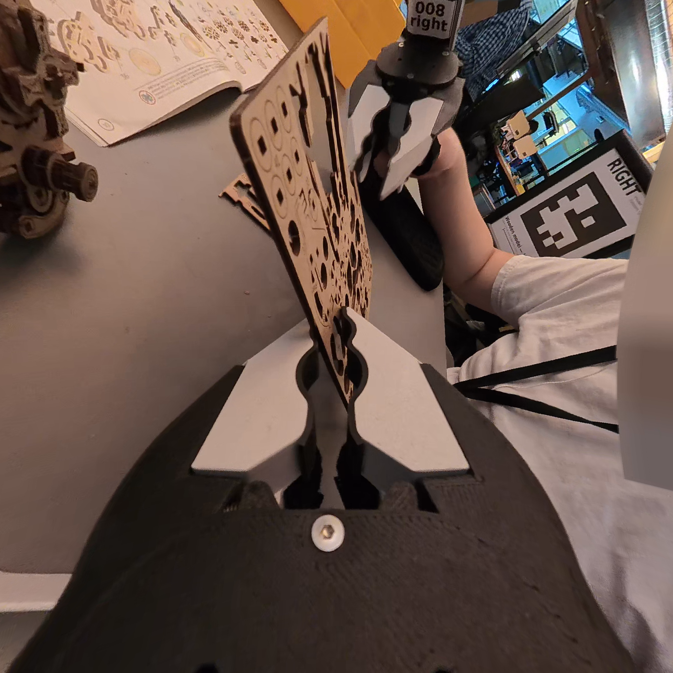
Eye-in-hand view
Query: Tell me: point (343,324) or point (215,197), which is nearer the camera?
Result: Point (343,324).
Query: Find the distance between point (614,612) and the camera. [centimetres]
Result: 19.9 cm.
Query: Camera-wise, point (470,114) or point (185,29), which is closer?
Result: Point (185,29).
Query: Which lies at the greater depth: point (107,439) or point (219,563)?
Result: Point (107,439).
